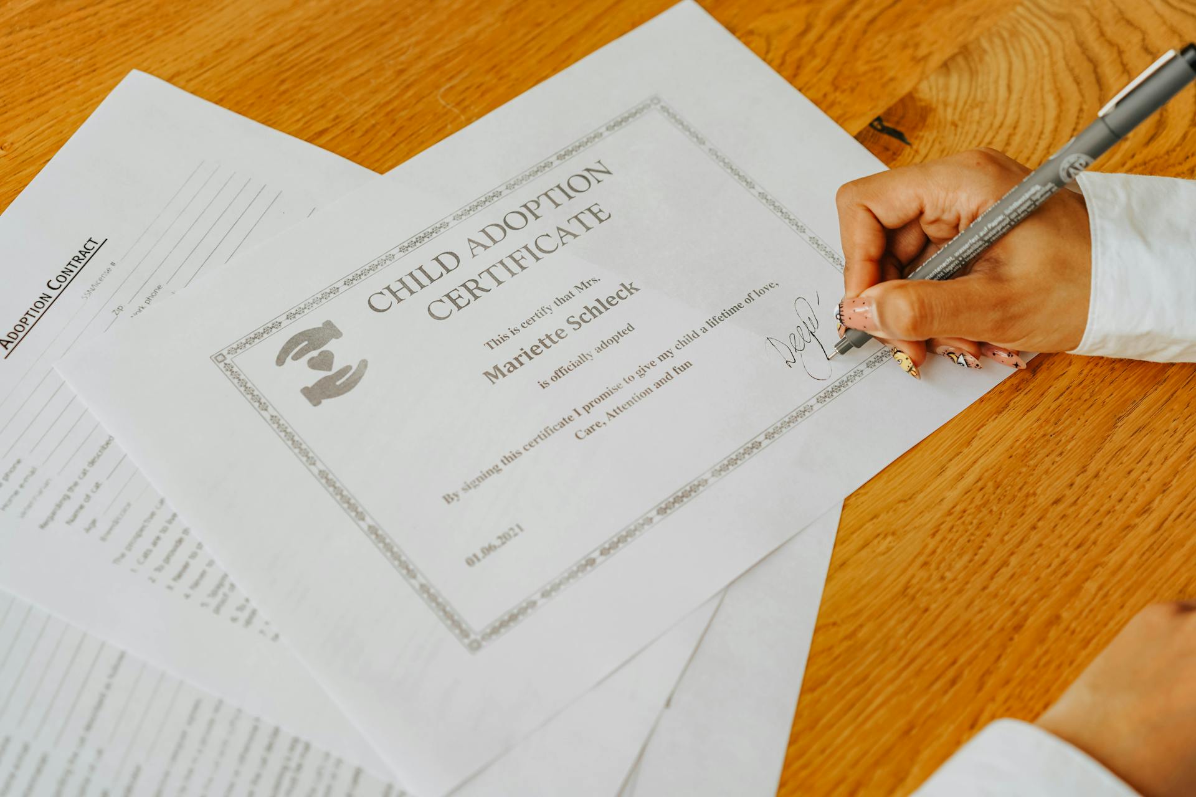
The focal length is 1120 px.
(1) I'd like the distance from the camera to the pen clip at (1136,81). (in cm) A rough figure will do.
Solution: 39 cm.
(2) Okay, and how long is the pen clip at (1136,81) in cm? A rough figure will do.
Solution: 4 cm.
